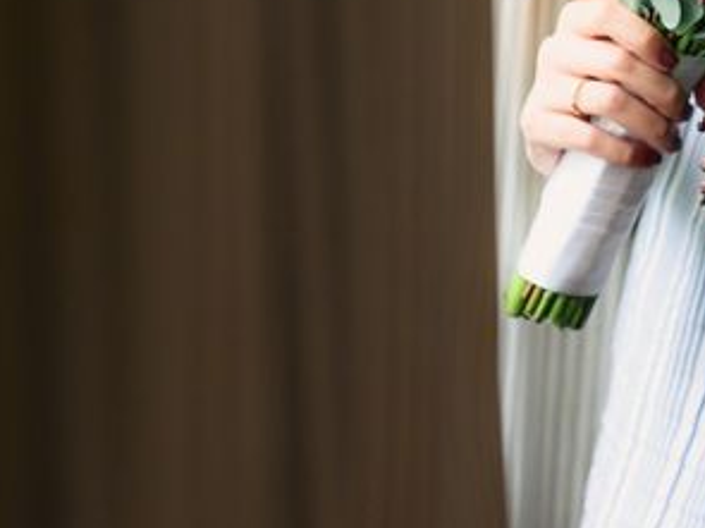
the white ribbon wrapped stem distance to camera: 1.45 m
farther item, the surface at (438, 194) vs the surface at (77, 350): the surface at (438, 194)
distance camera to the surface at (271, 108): 1.19 m
